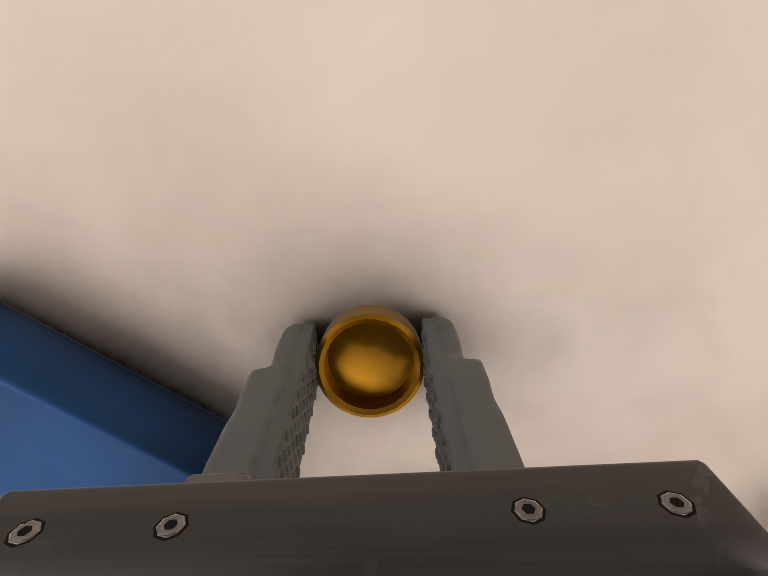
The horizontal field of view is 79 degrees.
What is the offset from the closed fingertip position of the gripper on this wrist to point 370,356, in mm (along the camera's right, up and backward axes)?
(0, -4, 1)

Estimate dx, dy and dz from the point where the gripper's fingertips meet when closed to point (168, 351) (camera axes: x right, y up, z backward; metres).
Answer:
(-0.071, -0.002, -0.003)

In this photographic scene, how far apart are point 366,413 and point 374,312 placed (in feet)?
0.112

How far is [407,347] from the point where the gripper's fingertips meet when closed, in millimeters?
13

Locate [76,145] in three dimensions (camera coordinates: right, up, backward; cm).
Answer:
(-9.9, 4.6, -15.1)

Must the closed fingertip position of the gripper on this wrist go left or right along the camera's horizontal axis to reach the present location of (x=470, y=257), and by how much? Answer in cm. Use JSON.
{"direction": "right", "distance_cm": 3.4}

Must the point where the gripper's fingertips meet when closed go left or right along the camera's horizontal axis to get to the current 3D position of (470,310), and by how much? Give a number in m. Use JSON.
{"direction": "right", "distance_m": 0.035}

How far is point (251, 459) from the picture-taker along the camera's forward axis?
0.096m

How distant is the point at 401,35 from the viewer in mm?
144

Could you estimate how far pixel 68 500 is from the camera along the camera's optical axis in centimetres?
7.2

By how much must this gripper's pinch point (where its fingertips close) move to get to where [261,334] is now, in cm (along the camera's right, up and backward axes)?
(-3.8, 0.4, -0.1)

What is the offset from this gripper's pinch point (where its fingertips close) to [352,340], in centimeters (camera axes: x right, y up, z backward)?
(-0.6, 0.2, 0.2)

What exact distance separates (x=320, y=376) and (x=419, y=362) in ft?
0.107

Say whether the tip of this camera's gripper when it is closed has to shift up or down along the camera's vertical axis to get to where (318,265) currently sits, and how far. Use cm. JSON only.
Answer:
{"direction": "up", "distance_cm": 2.8}

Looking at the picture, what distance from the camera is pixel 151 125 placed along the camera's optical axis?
5.91 inches

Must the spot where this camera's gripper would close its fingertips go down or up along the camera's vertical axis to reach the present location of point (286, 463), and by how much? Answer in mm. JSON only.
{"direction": "down", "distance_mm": 20}

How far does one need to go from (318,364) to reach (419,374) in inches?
1.30

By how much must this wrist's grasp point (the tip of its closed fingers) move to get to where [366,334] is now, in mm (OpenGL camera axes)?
(-1, 4, 2)

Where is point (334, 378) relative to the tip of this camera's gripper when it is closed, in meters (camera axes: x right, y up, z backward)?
(-0.012, -0.011, -0.001)

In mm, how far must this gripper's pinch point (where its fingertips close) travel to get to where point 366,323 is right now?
9
